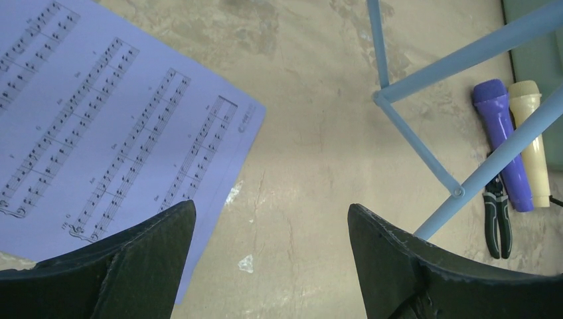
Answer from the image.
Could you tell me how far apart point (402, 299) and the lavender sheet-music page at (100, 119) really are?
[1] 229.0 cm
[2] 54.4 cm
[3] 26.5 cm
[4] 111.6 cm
3
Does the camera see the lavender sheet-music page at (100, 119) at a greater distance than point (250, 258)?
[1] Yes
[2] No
2
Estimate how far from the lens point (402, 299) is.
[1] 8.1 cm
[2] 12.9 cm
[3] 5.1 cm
1
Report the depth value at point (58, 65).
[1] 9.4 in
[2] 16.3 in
1
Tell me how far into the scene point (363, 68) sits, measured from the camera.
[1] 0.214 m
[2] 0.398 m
2
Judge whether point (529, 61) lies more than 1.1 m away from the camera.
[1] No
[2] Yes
1
